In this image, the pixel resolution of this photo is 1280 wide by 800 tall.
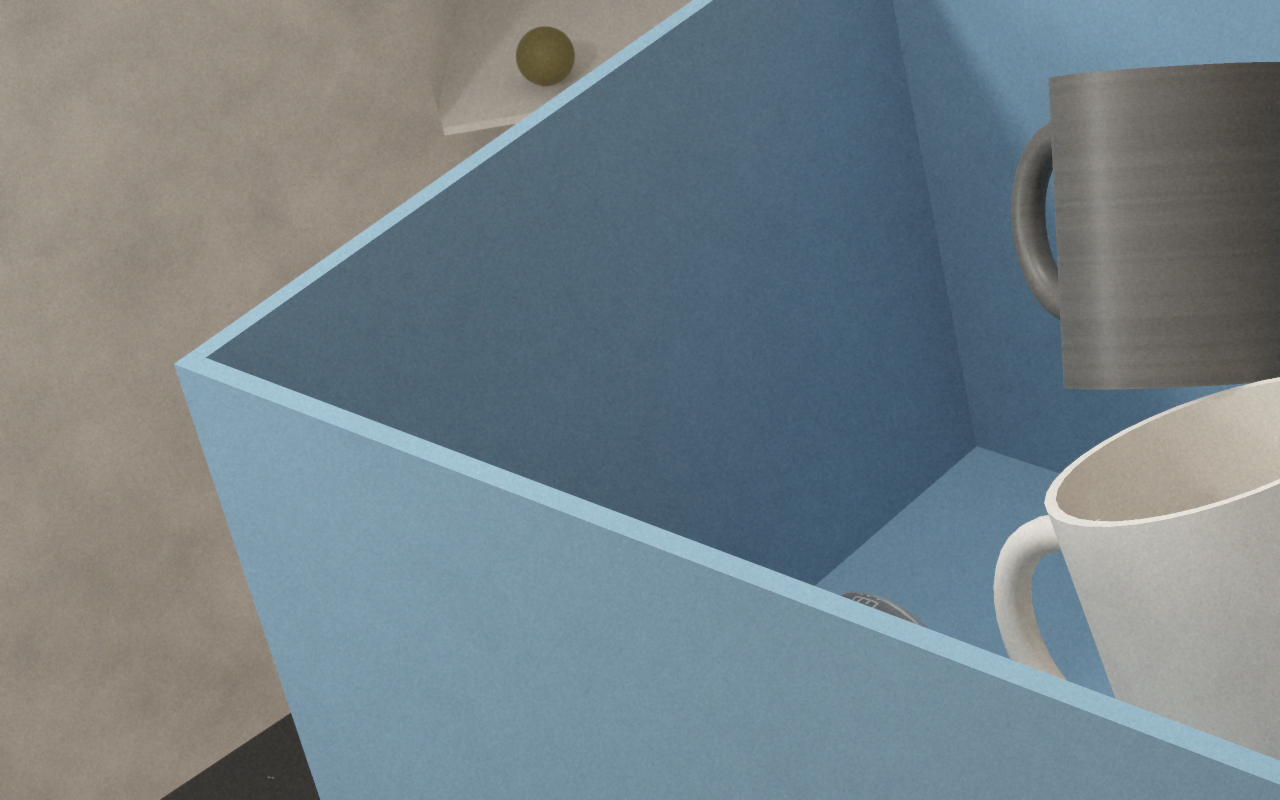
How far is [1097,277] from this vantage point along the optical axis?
918 millimetres

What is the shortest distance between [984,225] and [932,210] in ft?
0.07

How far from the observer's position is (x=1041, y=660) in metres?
0.93

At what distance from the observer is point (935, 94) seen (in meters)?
1.13

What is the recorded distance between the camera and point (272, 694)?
162.4cm

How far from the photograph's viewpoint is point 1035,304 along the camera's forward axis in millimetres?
1156

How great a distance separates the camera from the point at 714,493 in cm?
112.0

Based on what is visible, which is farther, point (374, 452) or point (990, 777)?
point (374, 452)

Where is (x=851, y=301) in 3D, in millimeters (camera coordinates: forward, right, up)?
(1147, 69, 32)

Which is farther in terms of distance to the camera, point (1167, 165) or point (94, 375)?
point (94, 375)

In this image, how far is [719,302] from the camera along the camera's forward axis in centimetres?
109.9

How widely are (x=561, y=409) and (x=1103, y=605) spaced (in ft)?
0.81

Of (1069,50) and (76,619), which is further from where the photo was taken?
(76,619)

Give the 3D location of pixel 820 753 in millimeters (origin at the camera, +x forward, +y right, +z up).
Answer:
(830, 43, -84)

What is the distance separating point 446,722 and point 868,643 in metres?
0.19

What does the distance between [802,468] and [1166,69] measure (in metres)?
0.28

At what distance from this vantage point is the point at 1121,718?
29.29 inches
